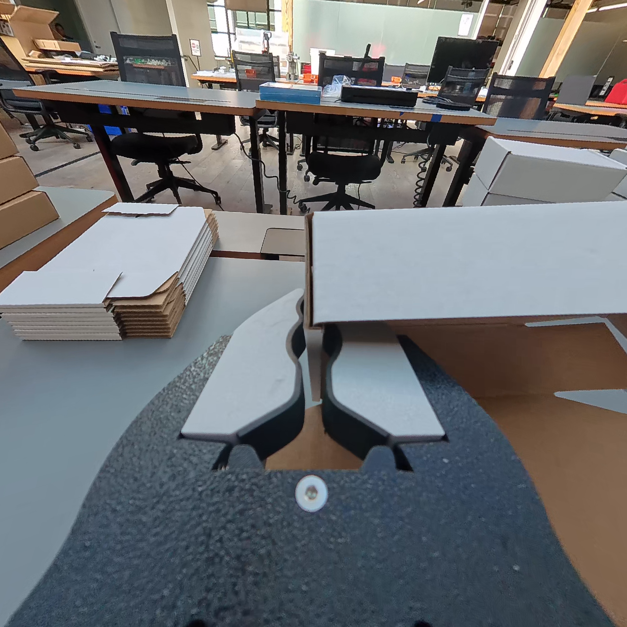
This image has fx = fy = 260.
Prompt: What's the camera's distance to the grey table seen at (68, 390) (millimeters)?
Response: I'd estimate 245 millimeters.

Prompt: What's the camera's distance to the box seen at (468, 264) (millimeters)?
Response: I'd estimate 87 millimeters.

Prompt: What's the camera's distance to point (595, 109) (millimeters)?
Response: I'd estimate 3355 millimeters.

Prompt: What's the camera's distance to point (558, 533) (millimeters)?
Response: I'd estimate 133 millimeters.

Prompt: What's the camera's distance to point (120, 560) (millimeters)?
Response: I'd estimate 41 millimeters.

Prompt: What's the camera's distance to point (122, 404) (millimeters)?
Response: I'd estimate 238 millimeters.

